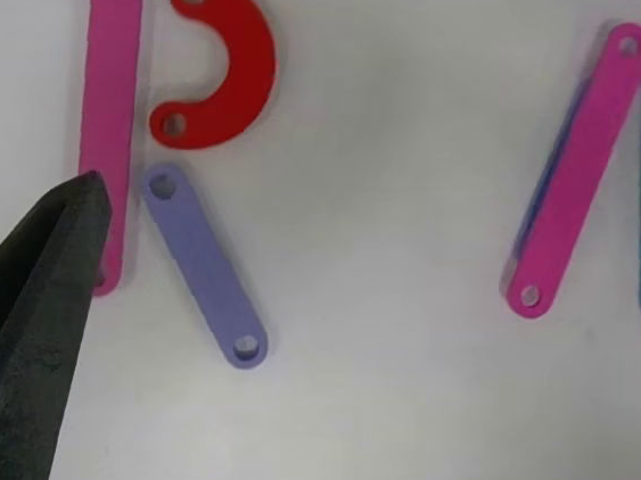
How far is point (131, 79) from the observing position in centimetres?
27.8

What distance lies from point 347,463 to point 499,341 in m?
0.08

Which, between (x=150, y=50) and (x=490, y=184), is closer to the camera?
(x=150, y=50)

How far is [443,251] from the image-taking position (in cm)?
30.6

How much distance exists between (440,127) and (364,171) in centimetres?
3.6

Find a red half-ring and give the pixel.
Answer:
(253, 66)

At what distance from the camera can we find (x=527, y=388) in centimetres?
31.7

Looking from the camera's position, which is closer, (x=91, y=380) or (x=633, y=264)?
(x=91, y=380)

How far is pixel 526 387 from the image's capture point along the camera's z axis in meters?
0.32

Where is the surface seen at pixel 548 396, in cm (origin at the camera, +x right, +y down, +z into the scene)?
(10.0, 6.8, 31.8)

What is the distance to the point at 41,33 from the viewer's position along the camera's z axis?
0.28 m

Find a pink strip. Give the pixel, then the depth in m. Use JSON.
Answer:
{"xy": [111, 107], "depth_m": 0.278}

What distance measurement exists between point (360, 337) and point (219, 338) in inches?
2.27

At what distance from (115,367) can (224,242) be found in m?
0.07

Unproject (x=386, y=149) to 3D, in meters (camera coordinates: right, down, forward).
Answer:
(0.027, -0.037, 0.300)

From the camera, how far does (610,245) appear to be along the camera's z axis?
31.7cm

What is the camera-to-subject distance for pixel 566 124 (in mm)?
310

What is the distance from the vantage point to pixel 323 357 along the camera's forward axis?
303mm

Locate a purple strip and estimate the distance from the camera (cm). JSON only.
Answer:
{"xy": [205, 266], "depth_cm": 28.8}
